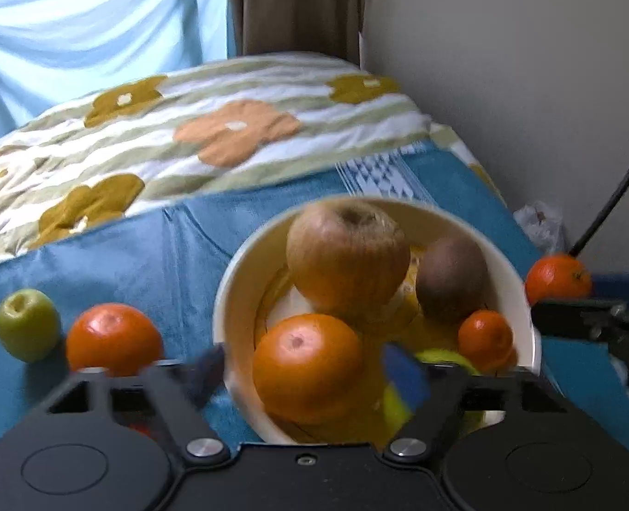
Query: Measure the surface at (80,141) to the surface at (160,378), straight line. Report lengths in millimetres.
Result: 951 mm
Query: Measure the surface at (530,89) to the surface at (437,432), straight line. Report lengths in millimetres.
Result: 863 mm
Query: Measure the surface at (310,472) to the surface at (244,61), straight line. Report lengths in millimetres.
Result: 1181 mm
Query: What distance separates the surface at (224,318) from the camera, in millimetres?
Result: 183 mm
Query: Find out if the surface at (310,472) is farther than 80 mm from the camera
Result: No
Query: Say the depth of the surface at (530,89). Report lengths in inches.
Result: 24.8 in
